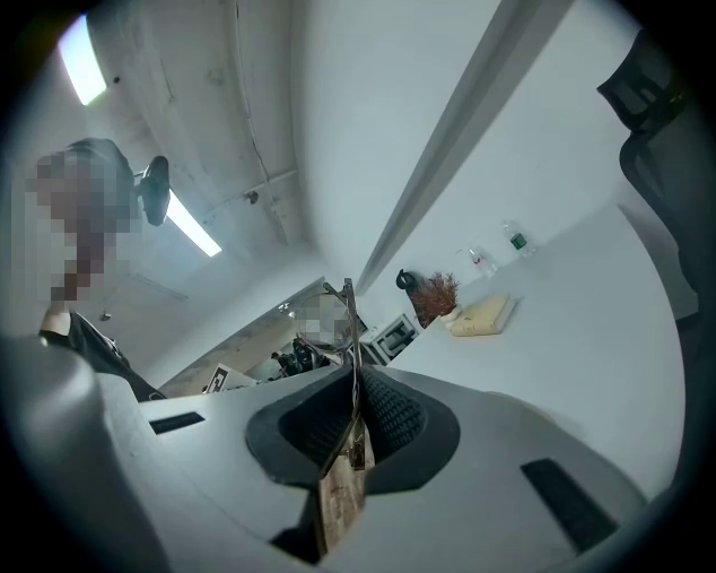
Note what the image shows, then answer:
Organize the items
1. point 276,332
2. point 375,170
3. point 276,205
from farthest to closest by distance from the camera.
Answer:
point 276,332, point 276,205, point 375,170

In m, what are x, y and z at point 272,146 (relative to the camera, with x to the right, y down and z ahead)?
(-0.944, -1.533, 1.443)

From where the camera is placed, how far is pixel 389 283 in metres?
2.03

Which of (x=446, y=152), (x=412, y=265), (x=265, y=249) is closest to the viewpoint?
(x=446, y=152)

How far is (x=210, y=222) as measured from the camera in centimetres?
177.1

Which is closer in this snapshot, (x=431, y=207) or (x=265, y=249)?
(x=431, y=207)

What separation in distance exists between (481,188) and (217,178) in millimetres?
2518

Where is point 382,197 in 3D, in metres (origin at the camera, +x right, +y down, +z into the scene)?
(0.167, -0.617, 1.093)

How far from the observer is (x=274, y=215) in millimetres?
2390

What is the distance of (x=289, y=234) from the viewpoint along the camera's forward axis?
2.96 metres

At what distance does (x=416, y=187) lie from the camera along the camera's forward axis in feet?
3.12

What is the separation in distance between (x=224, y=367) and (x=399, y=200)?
114.6cm

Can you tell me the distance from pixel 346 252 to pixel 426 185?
136.8 cm

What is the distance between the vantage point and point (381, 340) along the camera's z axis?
6.542ft

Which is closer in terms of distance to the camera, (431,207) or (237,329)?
(431,207)

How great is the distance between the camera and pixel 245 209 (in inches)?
80.49

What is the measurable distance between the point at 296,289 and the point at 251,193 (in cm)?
177.7

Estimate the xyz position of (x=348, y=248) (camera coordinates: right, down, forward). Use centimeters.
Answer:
(-11.5, -46.1, 201.3)

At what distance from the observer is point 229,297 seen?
9.057ft

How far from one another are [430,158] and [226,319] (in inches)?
142.90

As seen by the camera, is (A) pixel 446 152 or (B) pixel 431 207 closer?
(A) pixel 446 152

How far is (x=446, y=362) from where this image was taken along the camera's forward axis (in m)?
0.51

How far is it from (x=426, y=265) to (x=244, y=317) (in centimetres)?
304.5
